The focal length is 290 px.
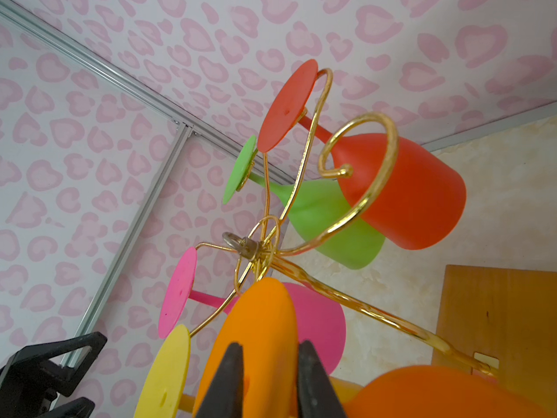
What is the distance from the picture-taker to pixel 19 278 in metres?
0.653

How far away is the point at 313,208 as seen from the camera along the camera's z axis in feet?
1.015

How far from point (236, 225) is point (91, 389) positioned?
0.518 meters

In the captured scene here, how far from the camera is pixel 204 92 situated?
0.714m

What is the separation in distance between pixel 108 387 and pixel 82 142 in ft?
1.882

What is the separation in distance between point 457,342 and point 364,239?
0.179m

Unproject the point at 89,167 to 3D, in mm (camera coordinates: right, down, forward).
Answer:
(-487, -100, 731)

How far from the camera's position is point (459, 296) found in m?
0.387

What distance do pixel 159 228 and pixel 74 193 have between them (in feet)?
0.723

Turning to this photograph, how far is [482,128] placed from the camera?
0.479 metres

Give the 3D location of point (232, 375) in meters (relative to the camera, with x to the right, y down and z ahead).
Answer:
(-0.012, 0.041, 0.079)

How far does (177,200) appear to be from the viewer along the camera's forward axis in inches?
32.70

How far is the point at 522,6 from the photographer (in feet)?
1.095

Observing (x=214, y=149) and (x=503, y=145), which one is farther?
(x=214, y=149)

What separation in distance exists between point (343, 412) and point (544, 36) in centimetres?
47.8

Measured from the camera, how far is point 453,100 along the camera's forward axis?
480 millimetres

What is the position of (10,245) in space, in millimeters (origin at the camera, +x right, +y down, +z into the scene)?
(-612, 77, 648)

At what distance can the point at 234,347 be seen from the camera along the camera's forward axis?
3.73 inches

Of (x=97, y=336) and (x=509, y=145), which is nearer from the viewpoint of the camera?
(x=97, y=336)

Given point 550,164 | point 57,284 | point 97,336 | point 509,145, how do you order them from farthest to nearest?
point 57,284, point 509,145, point 550,164, point 97,336

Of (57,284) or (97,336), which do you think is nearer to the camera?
(97,336)

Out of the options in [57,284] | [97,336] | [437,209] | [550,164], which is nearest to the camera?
[437,209]

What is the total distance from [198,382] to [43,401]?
0.581 metres
